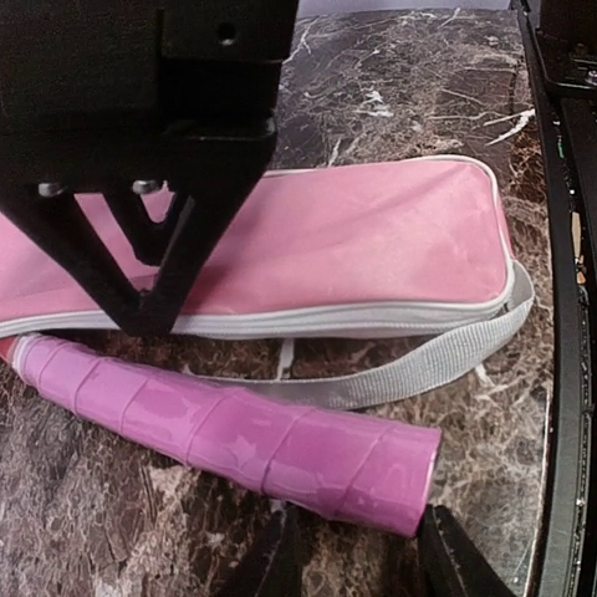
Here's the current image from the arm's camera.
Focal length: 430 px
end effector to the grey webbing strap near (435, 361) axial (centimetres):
5.3
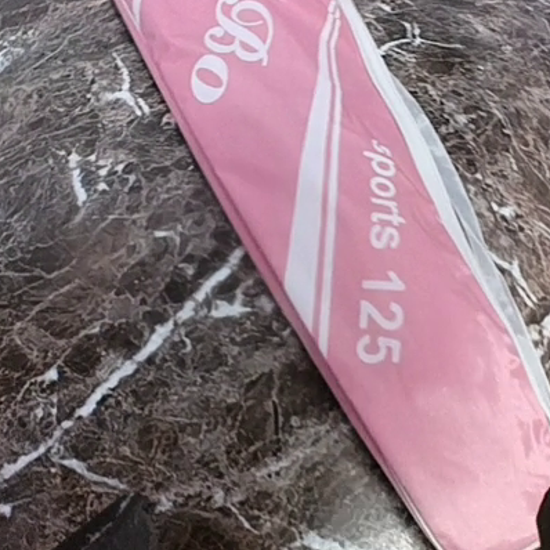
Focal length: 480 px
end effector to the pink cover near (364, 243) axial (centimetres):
14.8
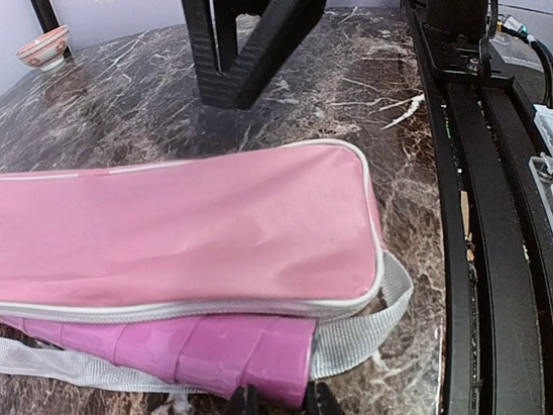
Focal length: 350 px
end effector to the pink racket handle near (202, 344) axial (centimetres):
1.3
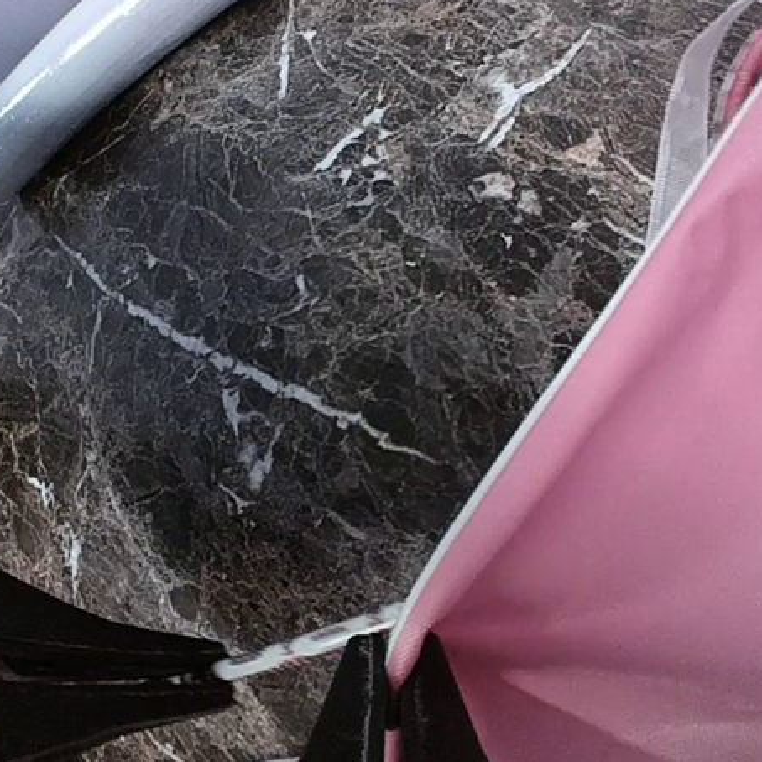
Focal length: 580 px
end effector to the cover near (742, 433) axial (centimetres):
5.2
